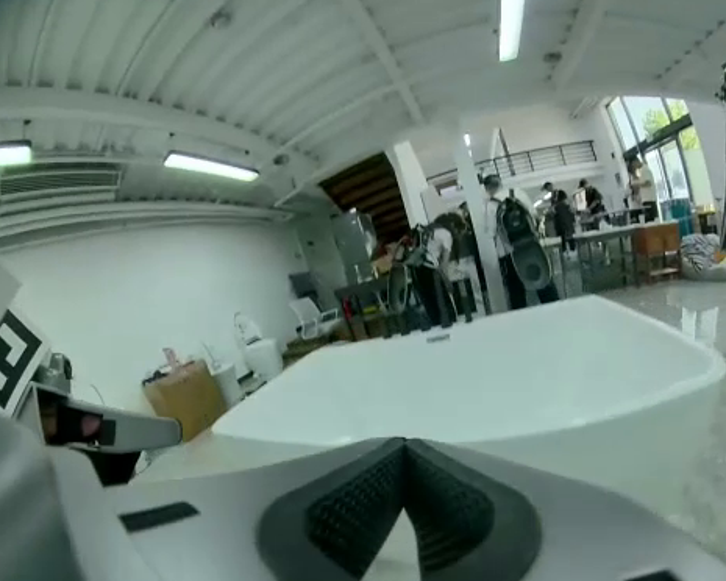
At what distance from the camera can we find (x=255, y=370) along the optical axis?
10.550 ft

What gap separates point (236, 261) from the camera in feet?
12.043

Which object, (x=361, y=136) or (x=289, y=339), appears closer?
(x=361, y=136)

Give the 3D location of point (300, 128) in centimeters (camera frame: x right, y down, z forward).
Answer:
(-79.5, -192.6, 260.7)

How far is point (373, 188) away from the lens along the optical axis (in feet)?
13.238

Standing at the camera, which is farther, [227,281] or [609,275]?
[227,281]

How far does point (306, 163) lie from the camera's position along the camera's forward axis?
10.667ft

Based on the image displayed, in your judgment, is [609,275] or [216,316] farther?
[216,316]

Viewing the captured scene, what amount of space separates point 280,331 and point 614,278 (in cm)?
523.2

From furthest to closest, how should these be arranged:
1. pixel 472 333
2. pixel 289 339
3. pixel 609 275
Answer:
pixel 289 339 → pixel 609 275 → pixel 472 333

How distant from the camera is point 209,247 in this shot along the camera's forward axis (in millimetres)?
3315

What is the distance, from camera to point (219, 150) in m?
2.425

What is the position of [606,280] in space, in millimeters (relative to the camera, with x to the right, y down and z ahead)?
(3100, -252, 2069)

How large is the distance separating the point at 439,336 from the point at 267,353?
2.858 metres

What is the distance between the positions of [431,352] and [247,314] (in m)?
3.493

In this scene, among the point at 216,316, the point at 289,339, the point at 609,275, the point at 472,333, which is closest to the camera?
the point at 472,333

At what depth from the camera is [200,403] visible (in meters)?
1.994

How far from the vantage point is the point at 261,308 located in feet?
12.793

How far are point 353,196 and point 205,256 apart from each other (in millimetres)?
2580

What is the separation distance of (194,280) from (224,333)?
2.735 feet

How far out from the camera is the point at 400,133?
2784 mm

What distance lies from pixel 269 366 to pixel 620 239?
5067 mm

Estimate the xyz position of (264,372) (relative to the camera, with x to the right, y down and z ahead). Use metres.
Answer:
(-1.426, 1.118, 3.169)
